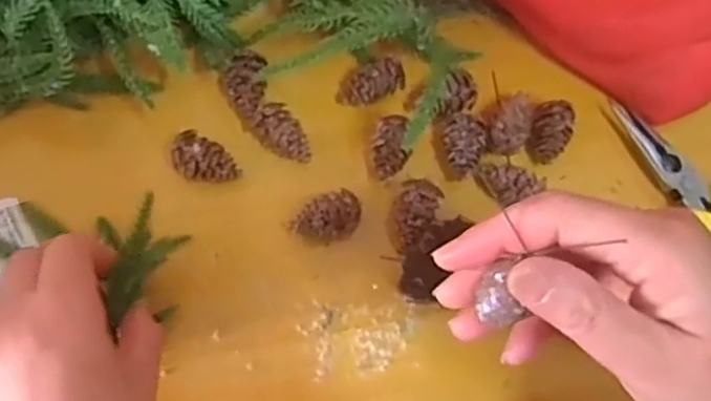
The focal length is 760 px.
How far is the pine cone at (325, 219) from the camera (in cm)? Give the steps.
Endpoints: (289, 227), (361, 205)
Physical span ≈ 3.8 cm
Span in the image = √((361 − 289)² + (227 − 205)²) = 75 px
Distance from the camera = focal length × physical span / span in the image = 760 × 3.8 / 75 = 38.5 cm
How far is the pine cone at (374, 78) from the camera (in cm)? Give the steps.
Endpoints: (335, 99), (403, 69)
Physical span ≈ 4.0 cm
Span in the image = √((403 − 335)² + (99 − 69)²) = 74 px
Distance from the camera = focal length × physical span / span in the image = 760 × 4.0 / 74 = 41.1 cm
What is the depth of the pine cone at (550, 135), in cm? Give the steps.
Endpoints: (557, 99), (544, 164)
Physical span ≈ 3.6 cm
Span in the image = √((557 − 544)² + (164 − 99)²) = 66 px
Distance from the camera = focal length × physical span / span in the image = 760 × 3.6 / 66 = 41.5 cm
